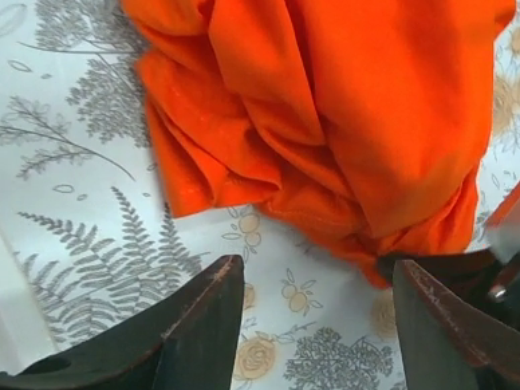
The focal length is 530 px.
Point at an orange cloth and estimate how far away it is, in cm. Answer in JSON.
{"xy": [322, 19], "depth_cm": 22.3}
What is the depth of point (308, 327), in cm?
33.4
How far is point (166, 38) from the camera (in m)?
0.242
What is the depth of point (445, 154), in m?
0.271
